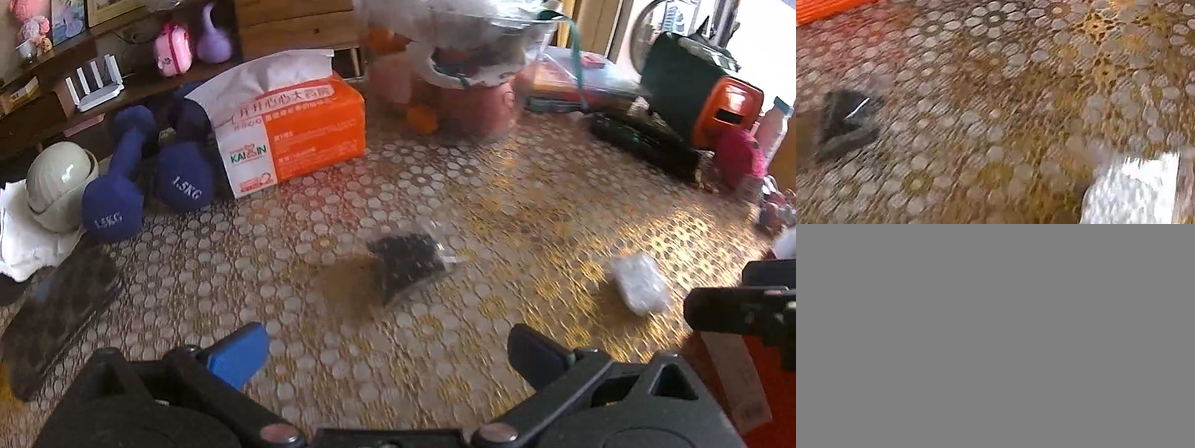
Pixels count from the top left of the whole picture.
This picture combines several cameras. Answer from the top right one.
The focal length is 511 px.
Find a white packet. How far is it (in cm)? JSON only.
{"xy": [1129, 206], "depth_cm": 25.3}
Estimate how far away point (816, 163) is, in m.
0.322
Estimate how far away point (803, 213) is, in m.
0.300
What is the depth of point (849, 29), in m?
0.403
